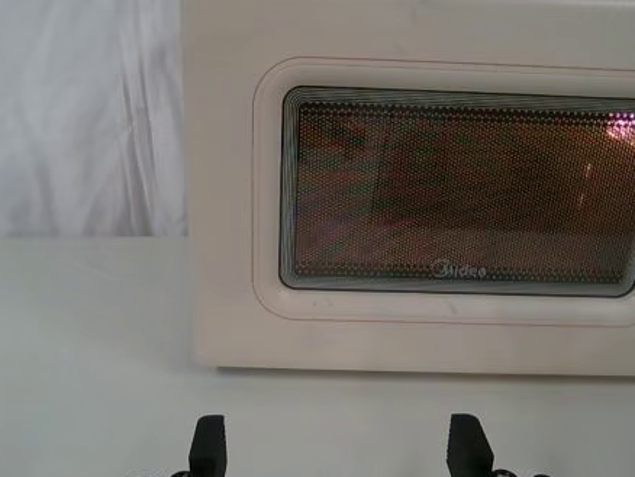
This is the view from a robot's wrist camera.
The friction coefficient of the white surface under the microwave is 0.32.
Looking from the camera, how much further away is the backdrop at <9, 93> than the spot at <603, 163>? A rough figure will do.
About 10 inches.
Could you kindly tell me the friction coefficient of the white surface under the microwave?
The friction coefficient of the white surface is 0.32.
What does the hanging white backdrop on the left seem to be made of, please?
Fabric
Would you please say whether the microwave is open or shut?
The microwave is shut.
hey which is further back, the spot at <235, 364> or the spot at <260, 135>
The spot at <235, 364> is farther.
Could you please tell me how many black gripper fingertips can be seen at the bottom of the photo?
Two
